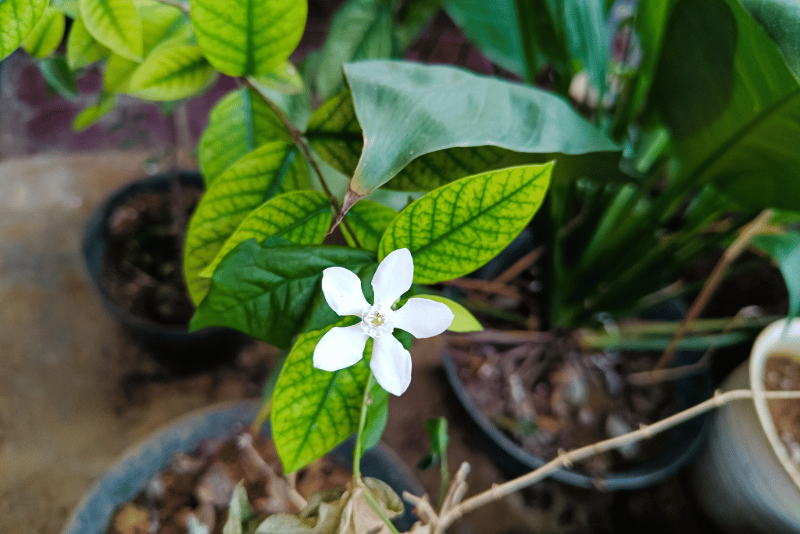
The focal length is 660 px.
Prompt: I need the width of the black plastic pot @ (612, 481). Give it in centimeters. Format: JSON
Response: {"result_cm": 21.4}

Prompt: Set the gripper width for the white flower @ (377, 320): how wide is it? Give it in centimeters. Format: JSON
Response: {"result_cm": 5.0}

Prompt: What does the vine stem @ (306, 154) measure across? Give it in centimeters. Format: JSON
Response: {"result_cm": 0.3}

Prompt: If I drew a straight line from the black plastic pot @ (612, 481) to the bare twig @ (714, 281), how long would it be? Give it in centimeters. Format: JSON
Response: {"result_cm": 19.7}

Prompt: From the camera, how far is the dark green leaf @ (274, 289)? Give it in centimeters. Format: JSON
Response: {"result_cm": 26.4}

